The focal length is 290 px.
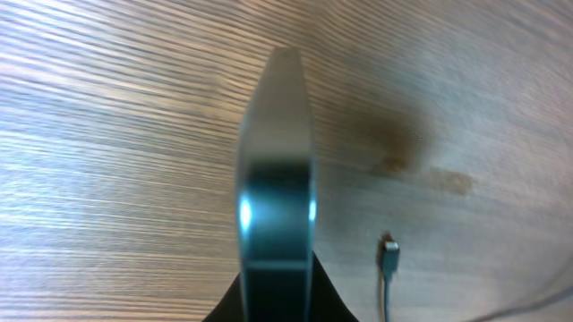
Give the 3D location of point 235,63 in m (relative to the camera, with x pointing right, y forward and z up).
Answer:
(-0.024, 0.133, 0.045)

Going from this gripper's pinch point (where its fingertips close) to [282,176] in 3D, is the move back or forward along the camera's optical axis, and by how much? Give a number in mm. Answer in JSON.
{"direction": "back", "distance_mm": 44}

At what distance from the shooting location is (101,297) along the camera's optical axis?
0.18 m

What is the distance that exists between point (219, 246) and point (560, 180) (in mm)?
267

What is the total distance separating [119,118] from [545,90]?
0.25 meters

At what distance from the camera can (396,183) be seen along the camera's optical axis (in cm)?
19.0

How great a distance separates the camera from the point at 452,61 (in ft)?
0.52

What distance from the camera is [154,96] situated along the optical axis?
132 millimetres

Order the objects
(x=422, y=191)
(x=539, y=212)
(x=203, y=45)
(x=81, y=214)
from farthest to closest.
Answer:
(x=539, y=212), (x=422, y=191), (x=81, y=214), (x=203, y=45)

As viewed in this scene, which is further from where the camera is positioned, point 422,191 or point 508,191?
point 508,191

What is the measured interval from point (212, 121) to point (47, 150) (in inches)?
2.97

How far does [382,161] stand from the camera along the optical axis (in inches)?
7.03

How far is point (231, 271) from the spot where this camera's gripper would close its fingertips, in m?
0.11

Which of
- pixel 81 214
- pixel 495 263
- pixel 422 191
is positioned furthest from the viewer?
pixel 495 263

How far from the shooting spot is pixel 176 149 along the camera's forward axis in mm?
145

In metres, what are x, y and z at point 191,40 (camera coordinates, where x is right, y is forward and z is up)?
(-0.041, 0.125, 0.052)

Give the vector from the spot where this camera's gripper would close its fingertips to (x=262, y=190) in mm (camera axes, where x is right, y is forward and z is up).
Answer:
(-3, -44, 29)

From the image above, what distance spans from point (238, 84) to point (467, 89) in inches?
5.23

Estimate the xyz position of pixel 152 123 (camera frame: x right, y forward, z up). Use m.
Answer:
(-0.064, 0.137, 0.018)

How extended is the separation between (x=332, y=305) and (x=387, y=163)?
0.440 ft

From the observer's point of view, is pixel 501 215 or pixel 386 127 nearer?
pixel 386 127

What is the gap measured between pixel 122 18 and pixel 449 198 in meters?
0.22

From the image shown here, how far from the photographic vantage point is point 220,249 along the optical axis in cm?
18.2

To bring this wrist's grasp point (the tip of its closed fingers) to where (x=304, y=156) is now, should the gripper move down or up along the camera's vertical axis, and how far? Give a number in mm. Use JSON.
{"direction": "up", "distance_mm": 35}

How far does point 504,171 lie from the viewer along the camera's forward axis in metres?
0.21

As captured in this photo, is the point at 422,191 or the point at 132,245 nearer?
the point at 132,245

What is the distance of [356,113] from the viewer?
15.9 centimetres
